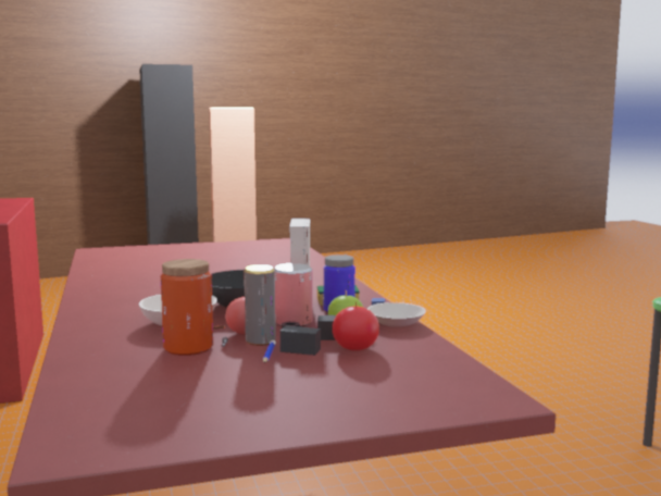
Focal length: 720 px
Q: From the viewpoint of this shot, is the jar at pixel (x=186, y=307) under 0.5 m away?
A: No.
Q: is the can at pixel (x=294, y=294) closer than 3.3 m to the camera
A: Yes.
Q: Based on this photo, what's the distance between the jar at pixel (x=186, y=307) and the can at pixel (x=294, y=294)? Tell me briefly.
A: Around 0.23 m, point to point.
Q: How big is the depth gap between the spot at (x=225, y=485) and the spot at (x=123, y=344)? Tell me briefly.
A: Something like 0.71 m.
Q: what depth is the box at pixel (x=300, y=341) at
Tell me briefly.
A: Somewhere near 1.21 m.
